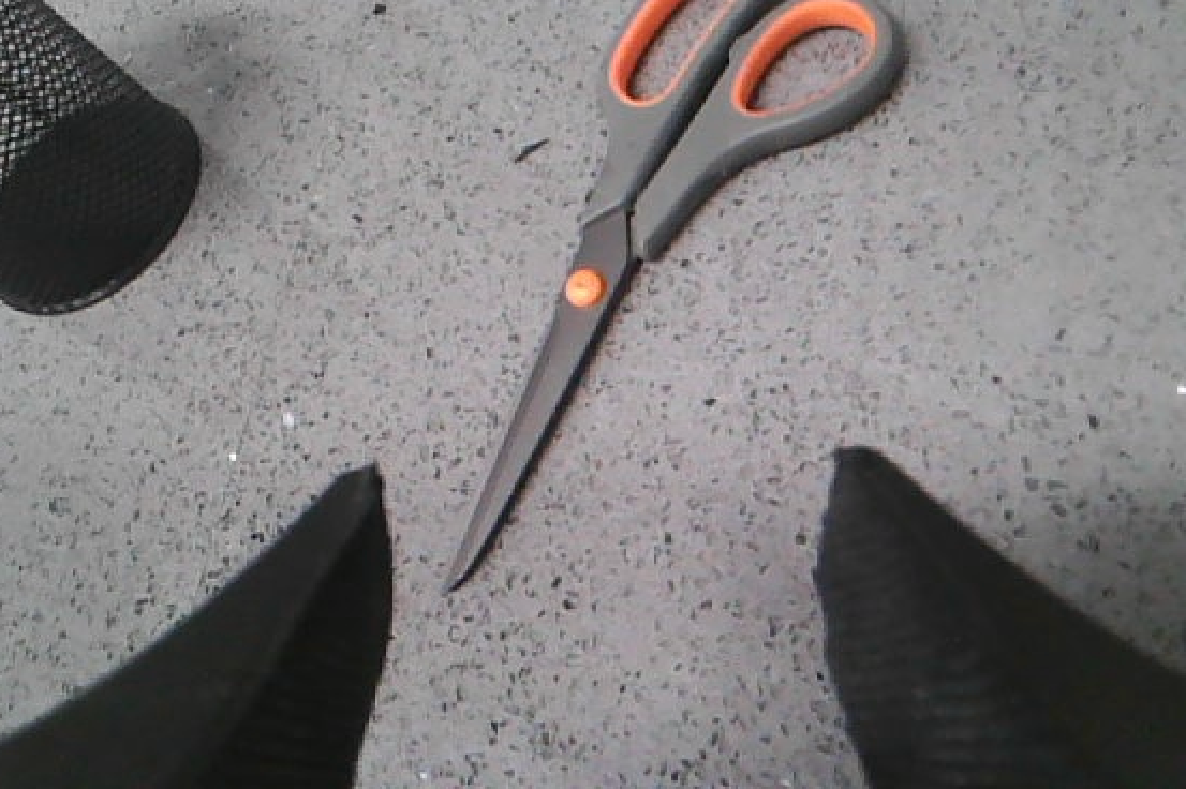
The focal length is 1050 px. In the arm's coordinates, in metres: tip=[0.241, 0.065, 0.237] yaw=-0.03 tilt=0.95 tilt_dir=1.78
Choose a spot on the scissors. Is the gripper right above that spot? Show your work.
Scissors: at (680, 140)
Spot straight below the gripper: (814, 703)
Gap right in the picture ≈ -0.014 m
Gap up in the picture ≈ 0.140 m
Picture right, in the arm's axes = (cos(yaw), sin(yaw)) = (cos(-0.03), sin(-0.03)) = (1.000, -0.030)
Picture up, in the arm's axes = (-sin(yaw), cos(yaw)) = (0.030, 1.000)
Move = gap right × picture right + gap up × picture up = -0.014 × (1.000, -0.030) + 0.140 × (0.030, 1.000) = (-0.010, 0.140) m
Target = tip + move = (0.241, 0.065) + (-0.010, 0.140) = (0.231, 0.205) m
Distance to move = √((-0.010)² + 0.140²) = 0.140 m
Lined up (within 0.02 m)? 0.140 ≥ 0.02, so no
